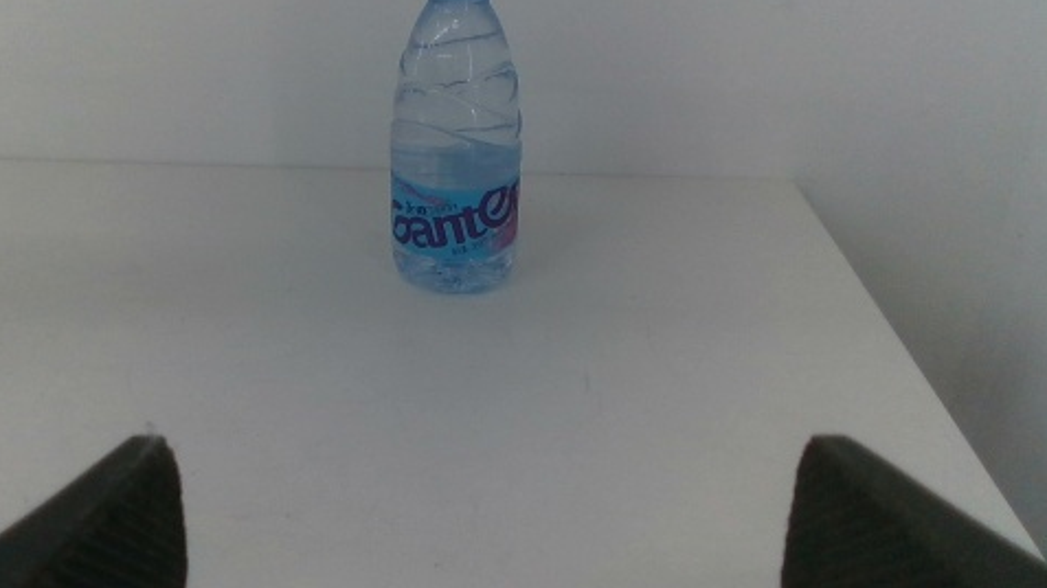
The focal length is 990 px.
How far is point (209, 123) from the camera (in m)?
0.641
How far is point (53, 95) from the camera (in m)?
0.635
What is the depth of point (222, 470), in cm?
38.9
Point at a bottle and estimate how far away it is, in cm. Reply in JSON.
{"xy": [457, 126], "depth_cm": 47.6}
